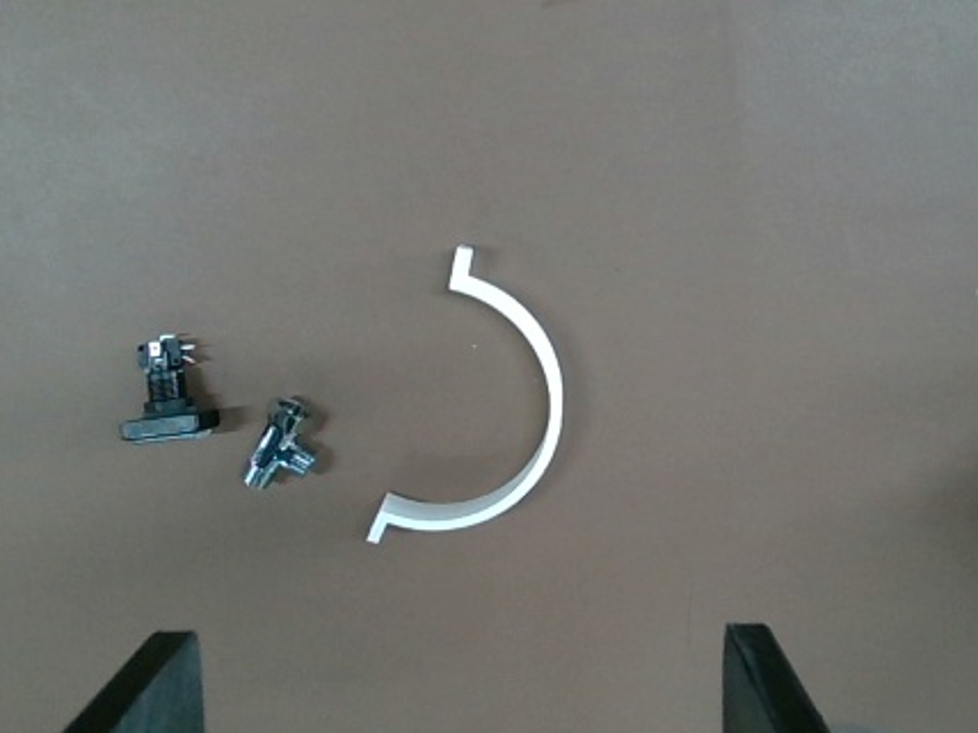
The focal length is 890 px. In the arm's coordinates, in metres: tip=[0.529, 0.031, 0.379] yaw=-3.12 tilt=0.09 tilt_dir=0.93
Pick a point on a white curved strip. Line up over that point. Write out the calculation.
White curved strip: at (412, 514)
Where the gripper would land: (543, 312)
Offset right in the image ≈ -0.085 m
Offset up in the image ≈ -0.126 m
Image right, in the arm's axes = (cos(yaw), sin(yaw)) = (cos(-3.12), sin(-3.12)) = (-1.000, -0.022)
Image up, in the arm's axes = (-sin(yaw), cos(yaw)) = (0.022, -1.000)
Move = offset right × image right + offset up × image up = -0.085 × (-1.000, -0.022) + (-0.126) × (0.022, -1.000) = (0.082, 0.128) m
Target = tip + move = (0.529, 0.031) + (0.082, 0.128) = (0.611, 0.159) m
Length of the move = √(0.082² + 0.128²) = 0.152 m
Lined up before moving (within 0.02 m)? 0.152 ≥ 0.02, so no
